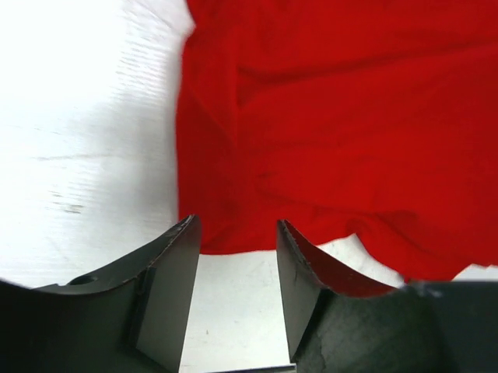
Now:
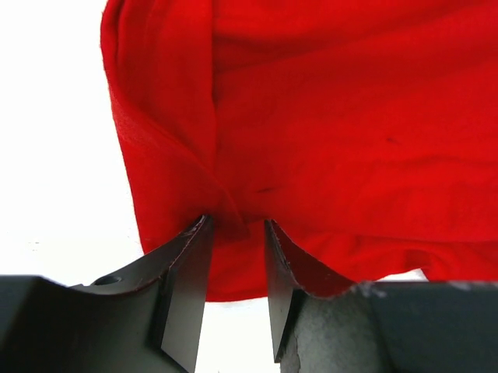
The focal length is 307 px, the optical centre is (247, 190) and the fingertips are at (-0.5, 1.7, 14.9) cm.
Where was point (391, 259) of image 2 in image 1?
[337, 227]
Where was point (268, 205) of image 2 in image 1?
[264, 185]
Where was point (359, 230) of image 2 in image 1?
[317, 203]
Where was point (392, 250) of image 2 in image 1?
[339, 220]
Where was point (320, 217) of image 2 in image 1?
[296, 195]
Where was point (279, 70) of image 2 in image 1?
[276, 95]
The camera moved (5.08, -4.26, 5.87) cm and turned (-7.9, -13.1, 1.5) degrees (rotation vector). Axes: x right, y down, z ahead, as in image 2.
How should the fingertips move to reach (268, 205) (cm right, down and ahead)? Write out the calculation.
Same point in image 1: (264, 185)
Lens distortion: small
Corrected for the turn = (264, 185) rotated by (7.9, 13.1, -1.5) degrees = (337, 140)
Disparity in x = 337 - 268 = 69 px
Pixels from centre = 337 - 247 = 90 px
Depth = (focal length * move right - pixels from centre * move ahead) / disparity = (307 * 5.08 - 90 * 5.87) / 69 = (1559.56 - 528.3) / 69 = 1031.26 / 69 = 14.9 cm
Right of the camera = (x - centre x) * depth / focal length = (268 - 247) * 14.9 / 307 = 1.0 cm
Down from the camera = (y - centre y) * depth / focal length = (205 - 190) * 14.9 / 307 = 0.7 cm
From the fingertips = (right, down, depth) - fingertips = (1.0, 0.7, 14.9) - (-0.5, 1.7, 14.9) = (1.5, -1.0, 0.0) cm
Between the fingers? maybe
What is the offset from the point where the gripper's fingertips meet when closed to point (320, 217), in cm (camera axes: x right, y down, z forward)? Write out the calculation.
Same point in image 1: (296, 195)
Lens distortion: small
Corrected for the turn = (296, 195) rotated by (7.9, 13.1, -1.5) degrees = (372, 149)
Disparity in y = 149 - 217 = -68 px
Pixels from centre = 149 - 190 = -41 px
Depth = (focal length * move down - pixels from centre * move ahead) / disparity = (307 * (-4.26) - (-41) * 5.87) / (-68) = (-1307.82 - (-240.67)) / (-68) = -1067.15 / (-68) = 15.7 cm
Right of the camera = (x - centre x) * depth / focal length = (320 - 247) * 15.7 / 307 = 3.7 cm
Down from the camera = (y - centre y) * depth / focal length = (217 - 190) * 15.7 / 307 = 1.4 cm
From the fingertips = (right, down, depth) - fingertips = (3.7, 1.4, 15.7) - (-0.5, 1.7, 14.9) = (4.2, -0.3, 0.8) cm
Between the fingers? maybe
